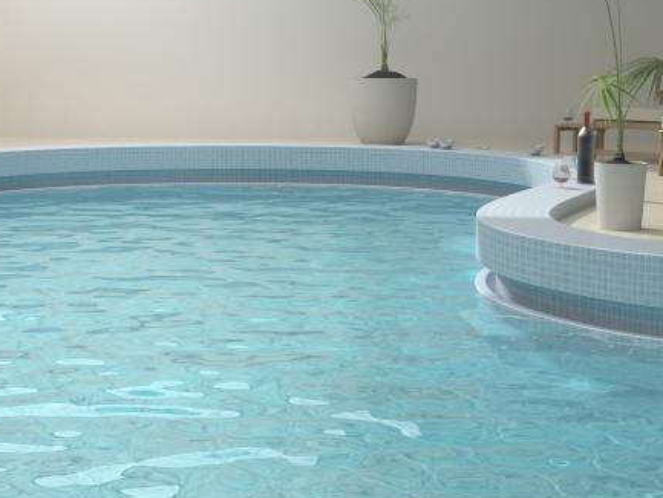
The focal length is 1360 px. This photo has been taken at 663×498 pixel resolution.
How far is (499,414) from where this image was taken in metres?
4.28

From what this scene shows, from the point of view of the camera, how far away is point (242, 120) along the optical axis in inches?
556

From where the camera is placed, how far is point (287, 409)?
14.1 feet

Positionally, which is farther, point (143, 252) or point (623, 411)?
point (143, 252)

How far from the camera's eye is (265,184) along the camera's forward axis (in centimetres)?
1176

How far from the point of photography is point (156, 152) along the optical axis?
11.7m

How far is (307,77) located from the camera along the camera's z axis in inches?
554

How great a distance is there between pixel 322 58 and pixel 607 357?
931 cm

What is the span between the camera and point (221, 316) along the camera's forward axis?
228 inches

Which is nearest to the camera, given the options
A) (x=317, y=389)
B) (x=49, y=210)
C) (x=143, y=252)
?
(x=317, y=389)

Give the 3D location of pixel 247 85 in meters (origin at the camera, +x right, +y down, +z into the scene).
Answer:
(-0.88, -1.71, 14.06)

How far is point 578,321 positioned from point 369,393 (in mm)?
1579

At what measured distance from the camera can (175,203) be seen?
10231 millimetres

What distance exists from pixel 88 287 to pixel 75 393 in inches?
81.5

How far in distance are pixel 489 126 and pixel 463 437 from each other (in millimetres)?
10419

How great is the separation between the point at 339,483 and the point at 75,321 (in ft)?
7.75

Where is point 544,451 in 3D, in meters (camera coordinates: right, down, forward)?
(0.59, 0.56, 3.90)

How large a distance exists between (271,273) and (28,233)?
2156 millimetres

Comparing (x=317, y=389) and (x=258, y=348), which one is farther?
(x=258, y=348)

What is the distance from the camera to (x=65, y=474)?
11.8ft

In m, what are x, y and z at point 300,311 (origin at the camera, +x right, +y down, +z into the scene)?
(-0.14, 0.27, 5.92)

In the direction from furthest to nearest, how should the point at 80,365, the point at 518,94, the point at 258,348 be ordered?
the point at 518,94, the point at 258,348, the point at 80,365
